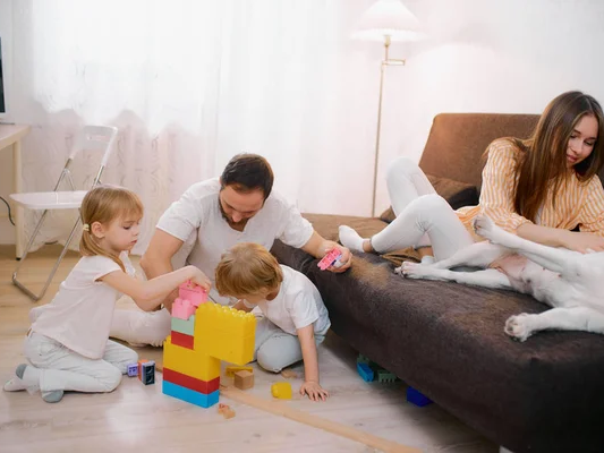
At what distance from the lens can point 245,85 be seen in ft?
12.0

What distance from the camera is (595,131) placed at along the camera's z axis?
1.91m

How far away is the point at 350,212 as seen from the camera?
4018 mm

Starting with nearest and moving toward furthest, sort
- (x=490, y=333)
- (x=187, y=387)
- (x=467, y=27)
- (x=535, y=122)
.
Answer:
(x=490, y=333) < (x=187, y=387) < (x=535, y=122) < (x=467, y=27)

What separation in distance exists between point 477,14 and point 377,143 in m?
0.88

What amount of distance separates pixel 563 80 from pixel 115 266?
209 cm

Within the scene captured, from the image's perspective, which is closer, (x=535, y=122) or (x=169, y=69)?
(x=535, y=122)

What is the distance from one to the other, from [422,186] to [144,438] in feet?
4.25

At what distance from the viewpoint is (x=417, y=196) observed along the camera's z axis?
2352mm

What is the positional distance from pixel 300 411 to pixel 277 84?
2.28 metres

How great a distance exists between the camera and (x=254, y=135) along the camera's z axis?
374cm

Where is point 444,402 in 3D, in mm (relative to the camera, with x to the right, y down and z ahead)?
(357, 441, 1618)

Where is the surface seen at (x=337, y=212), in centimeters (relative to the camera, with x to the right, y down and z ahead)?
(22, -9, 397)

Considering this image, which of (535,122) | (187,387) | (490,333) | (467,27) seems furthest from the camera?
(467,27)

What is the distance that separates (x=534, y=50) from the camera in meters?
3.01

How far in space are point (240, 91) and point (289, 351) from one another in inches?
76.1

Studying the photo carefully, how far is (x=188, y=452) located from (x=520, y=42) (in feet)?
8.04

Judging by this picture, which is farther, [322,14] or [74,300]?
[322,14]

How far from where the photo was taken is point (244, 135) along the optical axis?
12.2 ft

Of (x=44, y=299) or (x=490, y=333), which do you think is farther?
(x=44, y=299)

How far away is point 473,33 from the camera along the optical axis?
3436 mm

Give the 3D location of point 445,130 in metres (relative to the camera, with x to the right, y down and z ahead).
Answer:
(0.69, -0.46, 3.08)

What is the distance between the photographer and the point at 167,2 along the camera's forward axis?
11.4 ft
